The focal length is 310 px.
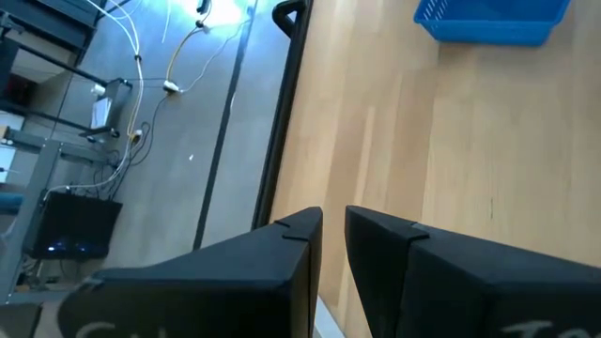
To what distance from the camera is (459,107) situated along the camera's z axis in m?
0.39

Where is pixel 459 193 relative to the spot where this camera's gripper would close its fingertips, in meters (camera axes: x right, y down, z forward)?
(0.178, 0.006, 0.256)

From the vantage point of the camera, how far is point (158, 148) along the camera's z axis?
2805 mm

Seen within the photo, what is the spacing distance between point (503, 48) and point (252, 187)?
1.70 m

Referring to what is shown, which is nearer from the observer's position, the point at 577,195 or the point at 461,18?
the point at 577,195

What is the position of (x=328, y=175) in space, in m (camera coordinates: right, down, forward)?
(0.038, 0.003, 0.480)

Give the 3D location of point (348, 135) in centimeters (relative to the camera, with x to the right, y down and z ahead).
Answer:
(7.1, -5.9, 47.9)

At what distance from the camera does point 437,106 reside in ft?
1.35

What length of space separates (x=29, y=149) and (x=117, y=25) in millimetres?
2228

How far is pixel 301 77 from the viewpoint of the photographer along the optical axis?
1.898 feet

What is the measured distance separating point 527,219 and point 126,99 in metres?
4.07

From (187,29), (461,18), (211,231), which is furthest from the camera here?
(187,29)

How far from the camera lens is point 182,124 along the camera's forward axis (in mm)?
2685

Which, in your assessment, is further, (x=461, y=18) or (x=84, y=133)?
(x=84, y=133)

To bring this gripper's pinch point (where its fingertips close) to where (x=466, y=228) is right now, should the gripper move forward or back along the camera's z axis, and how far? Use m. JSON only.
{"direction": "forward", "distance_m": 0.242}

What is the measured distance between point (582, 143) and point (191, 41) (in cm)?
332.9

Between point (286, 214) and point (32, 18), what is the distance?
4997 millimetres

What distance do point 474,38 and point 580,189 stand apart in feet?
0.71

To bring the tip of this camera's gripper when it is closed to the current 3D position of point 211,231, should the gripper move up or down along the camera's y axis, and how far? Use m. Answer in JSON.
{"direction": "down", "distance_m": 0.375}

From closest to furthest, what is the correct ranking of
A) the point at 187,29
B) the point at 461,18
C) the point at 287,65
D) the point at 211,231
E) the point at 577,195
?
the point at 577,195 → the point at 461,18 → the point at 287,65 → the point at 211,231 → the point at 187,29

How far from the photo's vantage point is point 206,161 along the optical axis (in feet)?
7.64

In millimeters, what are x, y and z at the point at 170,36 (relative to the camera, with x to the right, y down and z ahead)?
(-1470, -1511, 3330)

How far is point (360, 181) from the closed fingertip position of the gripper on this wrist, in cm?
34.4

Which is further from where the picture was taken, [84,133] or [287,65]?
[84,133]

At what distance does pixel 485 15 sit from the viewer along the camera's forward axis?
0.41m

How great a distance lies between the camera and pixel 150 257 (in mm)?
2390

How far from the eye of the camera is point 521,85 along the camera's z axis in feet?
1.18
